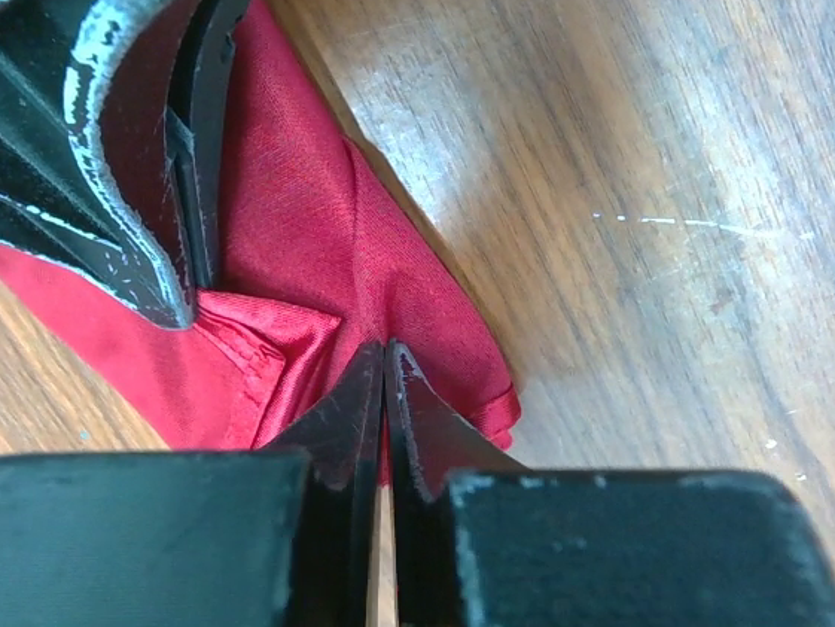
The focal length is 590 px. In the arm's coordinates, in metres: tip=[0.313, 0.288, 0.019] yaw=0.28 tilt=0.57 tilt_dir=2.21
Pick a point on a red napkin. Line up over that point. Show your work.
Red napkin: pixel (329, 271)
Where the gripper would land: (391, 341)
Error right in the picture ≈ -0.014 m
Error up in the picture ≈ 0.021 m
Picture right, in the arm's axes = (cos(yaw), sin(yaw)) = (cos(0.28), sin(0.28)) = (0.961, 0.276)
Picture up, in the arm's axes = (-sin(yaw), cos(yaw)) = (-0.276, 0.961)
Move = error right × picture right + error up × picture up = -0.014 × (0.961, 0.276) + 0.021 × (-0.276, 0.961) = (-0.019, 0.016) m
Goal = tip + move = (0.313, 0.288) + (-0.019, 0.016) = (0.294, 0.304) m
Length of the move = √((-0.019)² + 0.016²) = 0.025 m
Already lined up (within 0.02 m)? 0.025 ≥ 0.02, so no
